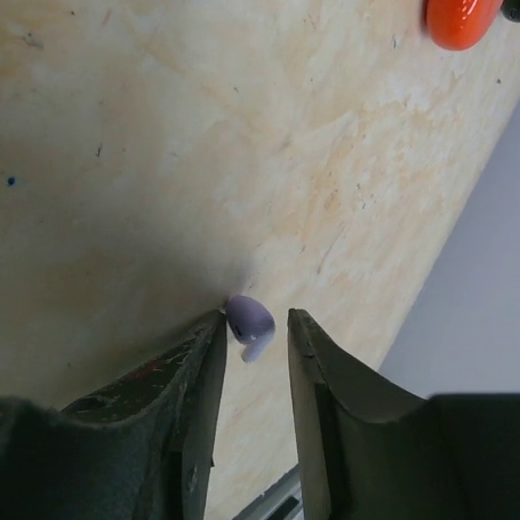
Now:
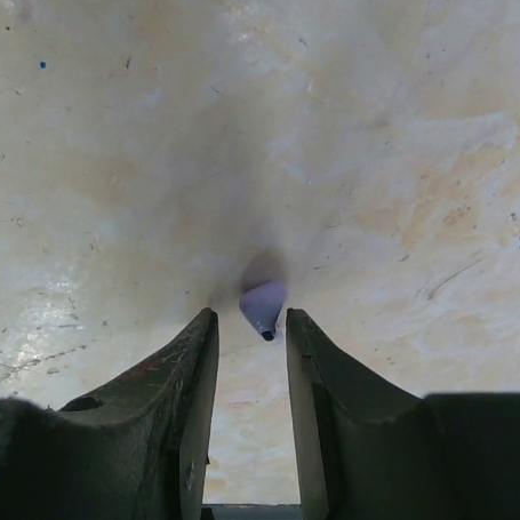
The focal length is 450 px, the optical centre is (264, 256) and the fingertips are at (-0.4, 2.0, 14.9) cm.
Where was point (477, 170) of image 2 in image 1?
[339, 160]
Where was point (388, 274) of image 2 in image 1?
[294, 267]
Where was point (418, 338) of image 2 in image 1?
[313, 309]
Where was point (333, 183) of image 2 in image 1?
[259, 206]
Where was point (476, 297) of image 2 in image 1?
[342, 258]
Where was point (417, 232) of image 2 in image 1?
[310, 224]
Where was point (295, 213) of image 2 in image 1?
[236, 244]
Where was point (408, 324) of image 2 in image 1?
[307, 300]
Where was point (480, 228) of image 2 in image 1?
[342, 203]
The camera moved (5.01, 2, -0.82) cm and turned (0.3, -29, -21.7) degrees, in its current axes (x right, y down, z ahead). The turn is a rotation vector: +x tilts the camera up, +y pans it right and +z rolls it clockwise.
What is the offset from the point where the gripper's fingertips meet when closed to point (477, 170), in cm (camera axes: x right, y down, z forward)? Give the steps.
Same point in image 1: (339, 160)
Lens distortion: small
Corrected for the turn = (339, 160) rotated by (-0.3, 29, 21.7) degrees = (659, 232)
Disparity in x = 659 - 477 = 182 px
Pixels from centre = 659 - 264 = 395 px
Depth = (focal length * move right - pixels from centre * move ahead) / disparity = (450 * 5.01 - 395 * (-0.82)) / 182 = (2254.5 - (-323.9)) / 182 = 2578.4 / 182 = 14.2 cm
Right of the camera = (x - centre x) * depth / focal length = (477 - 264) * 14.2 / 450 = 6.7 cm
Down from the camera = (y - centre y) * depth / focal length = (170 - 256) * 14.2 / 450 = -2.7 cm
Offset = (right, down, depth) - fingertips = (6.7, -2.7, 14.2) - (-0.4, 2.0, 14.9) = (7.1, -4.7, -0.7) cm
Between the fingers? no
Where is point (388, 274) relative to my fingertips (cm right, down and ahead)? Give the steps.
Same point in image 1: (294, 267)
Lens distortion: small
Corrected for the turn = (294, 267) rotated by (-0.3, 29, 21.7) degrees = (539, 332)
Disparity in x = 539 - 388 = 151 px
Pixels from centre = 539 - 264 = 275 px
Depth = (focal length * move right - pixels from centre * move ahead) / disparity = (450 * 5.01 - 275 * (-0.82)) / 151 = (2254.5 - (-225.5)) / 151 = 2480 / 151 = 16.4 cm
Right of the camera = (x - centre x) * depth / focal length = (388 - 264) * 16.4 / 450 = 4.5 cm
Down from the camera = (y - centre y) * depth / focal length = (274 - 256) * 16.4 / 450 = 0.7 cm
Offset = (right, down, depth) - fingertips = (4.5, 0.7, 16.4) - (-0.4, 2.0, 14.9) = (4.9, -1.3, 1.5) cm
Between the fingers? no
